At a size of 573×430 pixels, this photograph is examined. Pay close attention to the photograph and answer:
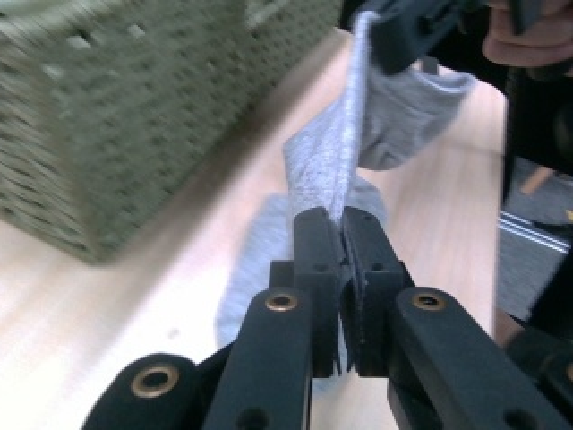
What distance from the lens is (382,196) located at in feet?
0.881

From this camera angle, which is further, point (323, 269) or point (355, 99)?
point (355, 99)

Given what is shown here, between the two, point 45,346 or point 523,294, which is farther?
point 523,294

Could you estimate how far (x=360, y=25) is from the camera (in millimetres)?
150

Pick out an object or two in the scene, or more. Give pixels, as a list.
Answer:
- grey sock [337, 153]

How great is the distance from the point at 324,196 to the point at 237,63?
0.532ft

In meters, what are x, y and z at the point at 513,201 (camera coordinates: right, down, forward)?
(0.801, -0.047, 1.347)

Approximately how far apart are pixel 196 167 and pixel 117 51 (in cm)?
10.7

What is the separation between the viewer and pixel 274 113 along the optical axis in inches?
12.22

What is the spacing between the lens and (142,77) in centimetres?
16.9

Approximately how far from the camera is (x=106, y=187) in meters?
0.176

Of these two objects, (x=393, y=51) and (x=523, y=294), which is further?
(x=523, y=294)

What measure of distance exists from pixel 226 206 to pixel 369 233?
156mm

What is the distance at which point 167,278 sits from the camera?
0.200 metres

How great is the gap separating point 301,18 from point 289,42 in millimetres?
27

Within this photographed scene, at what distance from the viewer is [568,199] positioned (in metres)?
1.412

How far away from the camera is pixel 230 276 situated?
208 mm

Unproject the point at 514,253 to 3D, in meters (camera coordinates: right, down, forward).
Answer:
(0.716, 0.121, 1.194)
